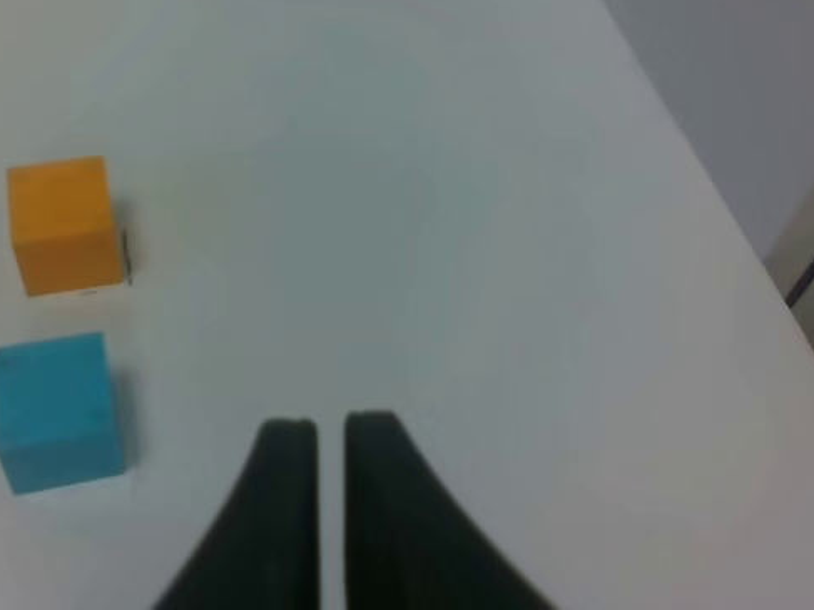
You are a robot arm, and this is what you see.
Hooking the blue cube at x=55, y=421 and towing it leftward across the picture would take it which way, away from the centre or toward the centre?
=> away from the centre
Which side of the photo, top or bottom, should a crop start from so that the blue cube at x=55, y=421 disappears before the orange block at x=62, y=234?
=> bottom
